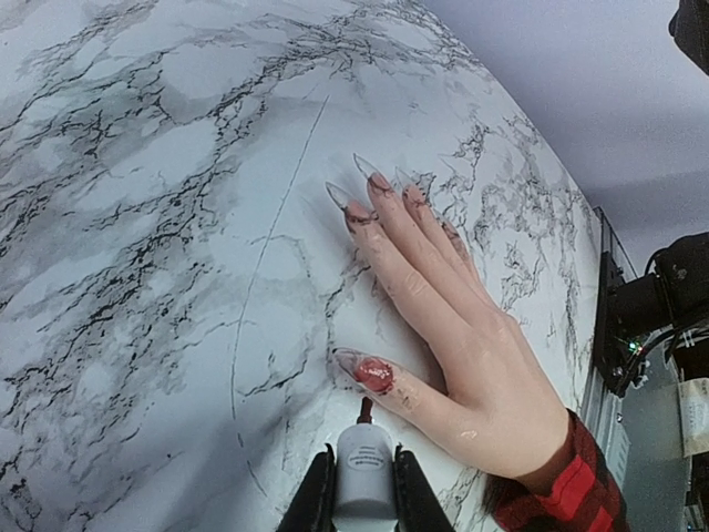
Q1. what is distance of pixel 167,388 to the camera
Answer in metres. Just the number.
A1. 0.109

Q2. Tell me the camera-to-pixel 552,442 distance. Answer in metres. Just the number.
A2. 0.154

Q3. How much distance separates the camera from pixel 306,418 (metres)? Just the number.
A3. 0.133

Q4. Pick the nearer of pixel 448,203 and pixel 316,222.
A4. pixel 316,222

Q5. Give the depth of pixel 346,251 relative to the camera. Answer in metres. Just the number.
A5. 0.175

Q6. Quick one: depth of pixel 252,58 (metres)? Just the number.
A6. 0.189

